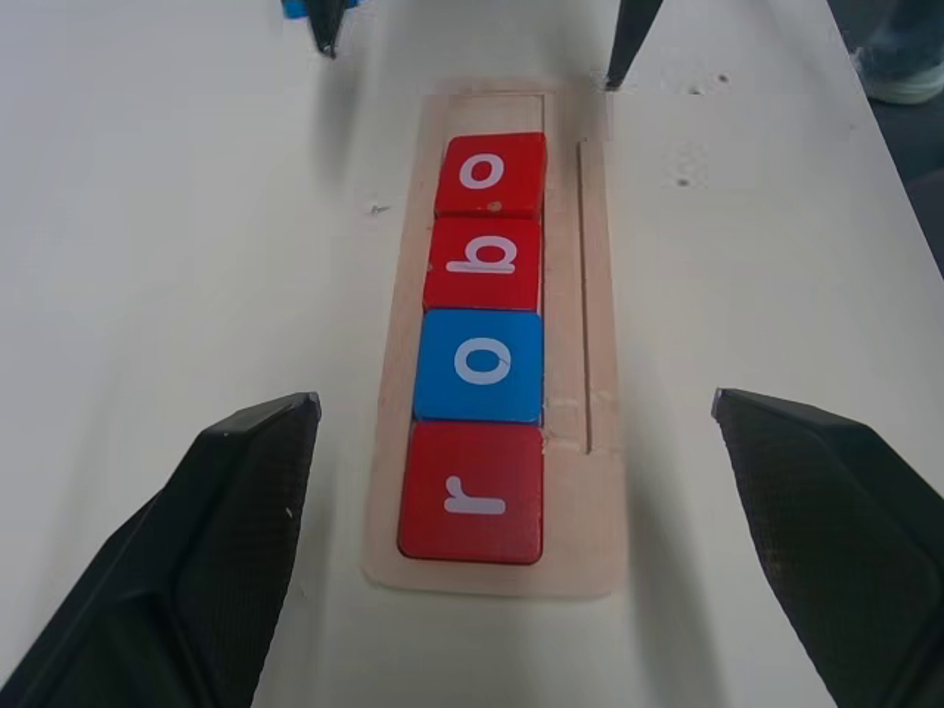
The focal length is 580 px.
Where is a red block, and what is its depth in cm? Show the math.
Pixel: (474, 487)
Opposite edges: (468, 561), (477, 424)
Size in pixels = √((477 - 468)² + (561 - 424)²) = 137 px
Actual size ≈ 2.7 cm
Distance = focal length × actual size / size in pixels = 580 × 2.7 / 137 = 11.4 cm
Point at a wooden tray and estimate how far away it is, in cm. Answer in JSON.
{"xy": [581, 564], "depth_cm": 11.5}
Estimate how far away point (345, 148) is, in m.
0.179
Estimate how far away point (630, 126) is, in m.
0.176
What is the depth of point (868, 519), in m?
0.065
